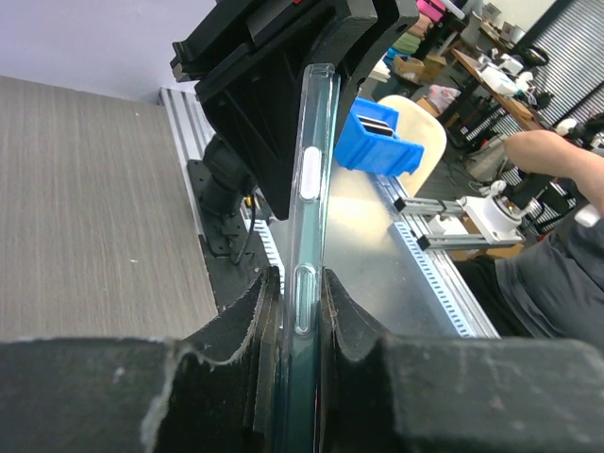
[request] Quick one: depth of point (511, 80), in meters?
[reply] 2.628 meters
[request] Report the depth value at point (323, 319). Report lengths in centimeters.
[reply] 9.2 centimeters
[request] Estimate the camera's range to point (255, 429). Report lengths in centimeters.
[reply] 6.9 centimeters
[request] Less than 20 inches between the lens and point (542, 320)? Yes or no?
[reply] no
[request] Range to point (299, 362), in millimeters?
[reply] 95 millimeters
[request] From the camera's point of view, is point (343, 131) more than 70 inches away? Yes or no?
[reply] no
